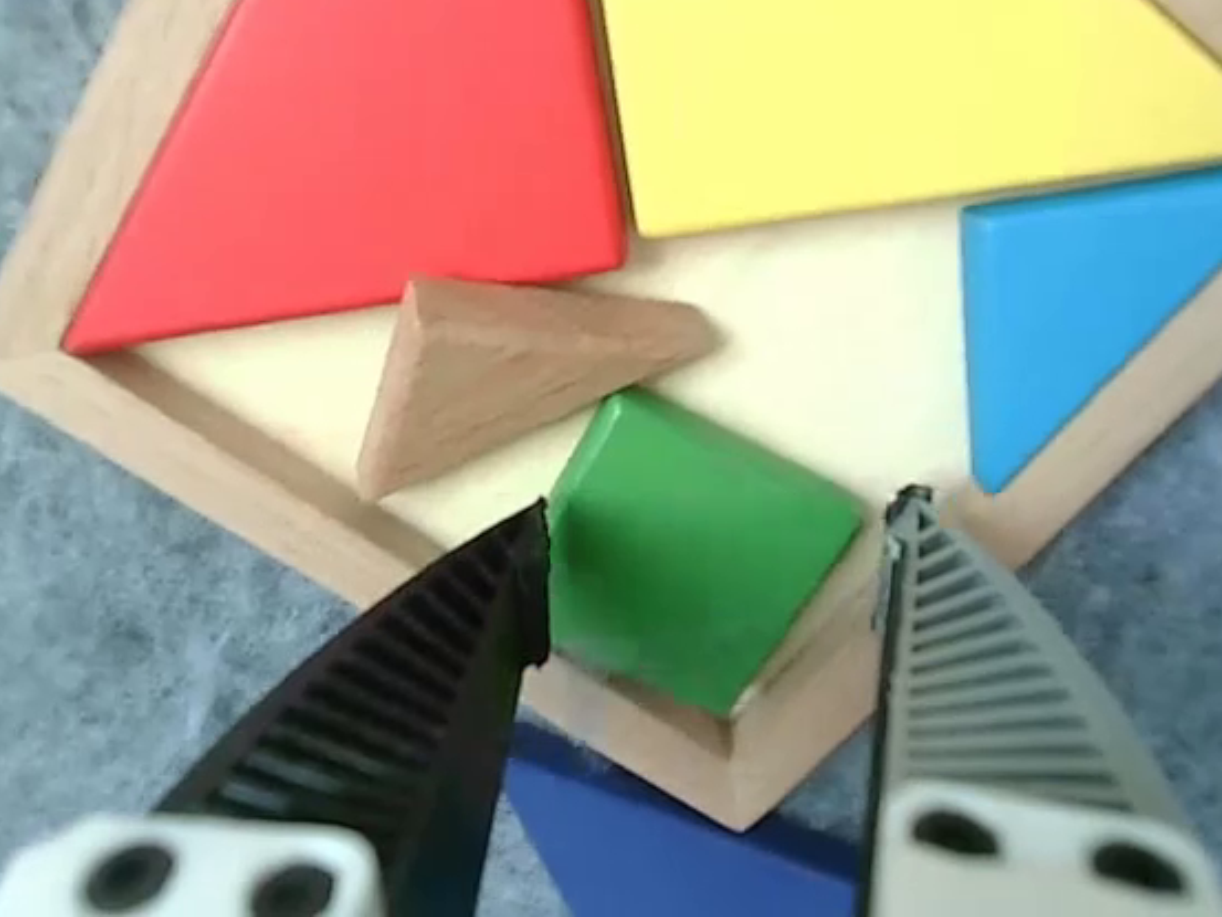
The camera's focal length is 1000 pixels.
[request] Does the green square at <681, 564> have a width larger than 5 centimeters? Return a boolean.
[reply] false
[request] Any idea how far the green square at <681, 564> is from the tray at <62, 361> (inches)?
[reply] 3.1 inches
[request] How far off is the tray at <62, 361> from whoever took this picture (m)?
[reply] 0.121 meters
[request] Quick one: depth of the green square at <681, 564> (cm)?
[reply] 12.8 centimeters
